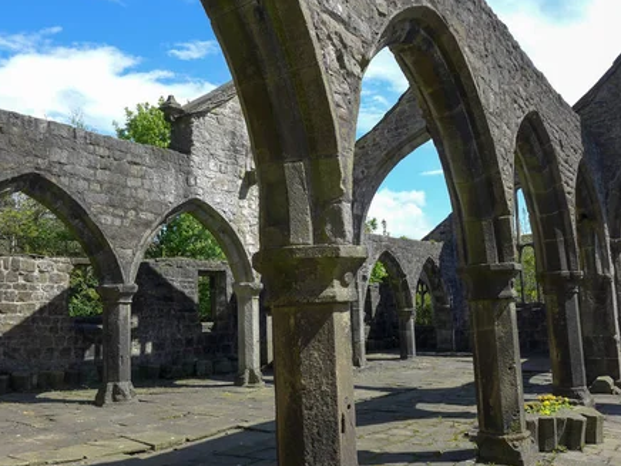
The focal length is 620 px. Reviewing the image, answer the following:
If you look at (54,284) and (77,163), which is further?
(54,284)

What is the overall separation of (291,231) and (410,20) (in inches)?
107

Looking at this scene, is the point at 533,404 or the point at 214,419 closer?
the point at 533,404

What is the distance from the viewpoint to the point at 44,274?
13.0m

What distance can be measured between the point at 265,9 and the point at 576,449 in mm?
4930

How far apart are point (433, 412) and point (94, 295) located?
41.9 feet

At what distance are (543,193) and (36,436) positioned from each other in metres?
7.14

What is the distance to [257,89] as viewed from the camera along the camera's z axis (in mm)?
3557

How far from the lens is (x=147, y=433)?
7.01 meters

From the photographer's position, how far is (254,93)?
356cm

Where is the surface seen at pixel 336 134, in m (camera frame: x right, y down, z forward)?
(0.15, -0.55, 3.50)

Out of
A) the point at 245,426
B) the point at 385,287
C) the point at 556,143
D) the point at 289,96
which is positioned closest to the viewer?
the point at 289,96

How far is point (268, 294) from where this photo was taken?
11.6 ft

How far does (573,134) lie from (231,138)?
645cm

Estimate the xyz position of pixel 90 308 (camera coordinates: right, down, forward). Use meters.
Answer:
(-6.46, 2.21, 18.11)

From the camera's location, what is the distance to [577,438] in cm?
592

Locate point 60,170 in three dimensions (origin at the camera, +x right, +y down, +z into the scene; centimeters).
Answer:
(-375, -94, 925)

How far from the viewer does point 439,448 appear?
5951mm

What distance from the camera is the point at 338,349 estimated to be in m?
3.34

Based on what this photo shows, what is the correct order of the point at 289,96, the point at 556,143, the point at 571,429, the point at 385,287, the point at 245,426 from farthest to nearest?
1. the point at 385,287
2. the point at 556,143
3. the point at 245,426
4. the point at 571,429
5. the point at 289,96

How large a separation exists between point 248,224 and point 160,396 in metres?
3.92

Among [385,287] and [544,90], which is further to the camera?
[385,287]

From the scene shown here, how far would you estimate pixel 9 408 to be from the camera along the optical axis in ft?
30.2
